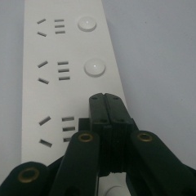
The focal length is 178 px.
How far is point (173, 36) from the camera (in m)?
0.185
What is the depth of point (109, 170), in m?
0.076
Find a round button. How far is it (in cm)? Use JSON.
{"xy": [95, 67], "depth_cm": 12.6}
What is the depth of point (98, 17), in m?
0.148
